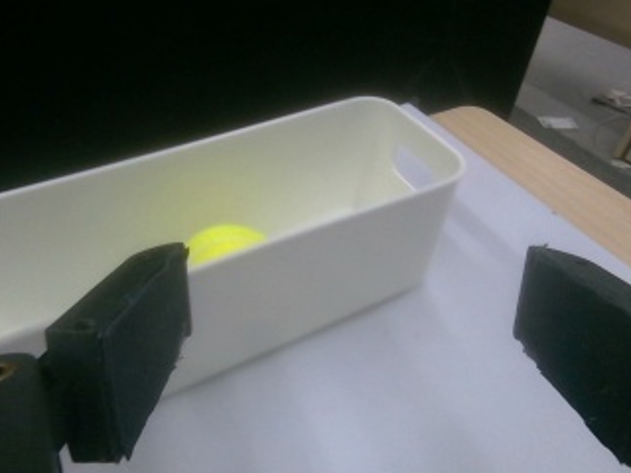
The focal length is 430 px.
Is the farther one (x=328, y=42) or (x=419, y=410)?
(x=328, y=42)

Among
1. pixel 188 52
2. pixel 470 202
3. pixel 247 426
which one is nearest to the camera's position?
pixel 247 426

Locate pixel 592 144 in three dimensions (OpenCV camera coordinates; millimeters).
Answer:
(1030, -341, 1589)

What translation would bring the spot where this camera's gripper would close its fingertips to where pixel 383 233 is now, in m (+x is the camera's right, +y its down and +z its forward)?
(0.027, -0.008, 0.111)

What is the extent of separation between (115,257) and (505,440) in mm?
241

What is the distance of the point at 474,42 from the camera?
1245 millimetres

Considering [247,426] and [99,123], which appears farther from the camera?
[99,123]

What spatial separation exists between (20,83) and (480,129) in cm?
83.6

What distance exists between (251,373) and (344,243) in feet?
0.32

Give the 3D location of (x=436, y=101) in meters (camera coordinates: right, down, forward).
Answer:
(0.401, -0.447, 1.418)

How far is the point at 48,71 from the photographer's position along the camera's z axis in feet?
2.65

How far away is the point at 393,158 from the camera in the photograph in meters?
0.29

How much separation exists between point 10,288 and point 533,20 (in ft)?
4.29

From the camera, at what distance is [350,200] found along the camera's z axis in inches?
12.69

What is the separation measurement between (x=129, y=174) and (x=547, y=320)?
0.21m

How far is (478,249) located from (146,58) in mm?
800

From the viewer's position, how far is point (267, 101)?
1.09 metres

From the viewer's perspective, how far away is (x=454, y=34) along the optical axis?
1250 millimetres

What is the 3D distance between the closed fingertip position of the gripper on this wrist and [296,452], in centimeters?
14.9

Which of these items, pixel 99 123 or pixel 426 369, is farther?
pixel 99 123

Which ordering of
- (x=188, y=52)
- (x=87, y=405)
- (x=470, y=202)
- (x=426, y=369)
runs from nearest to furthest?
(x=87, y=405), (x=426, y=369), (x=470, y=202), (x=188, y=52)

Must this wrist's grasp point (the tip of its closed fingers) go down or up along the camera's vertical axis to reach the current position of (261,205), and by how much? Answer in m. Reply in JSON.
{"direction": "up", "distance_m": 0.027}

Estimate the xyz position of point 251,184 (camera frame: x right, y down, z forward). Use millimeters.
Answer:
(-41, -33, 274)

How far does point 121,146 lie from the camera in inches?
38.71

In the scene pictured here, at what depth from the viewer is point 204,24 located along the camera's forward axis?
0.85m

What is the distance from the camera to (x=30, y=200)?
21.8cm

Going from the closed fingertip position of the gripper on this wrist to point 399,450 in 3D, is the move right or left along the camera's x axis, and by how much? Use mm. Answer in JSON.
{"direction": "right", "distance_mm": 35}
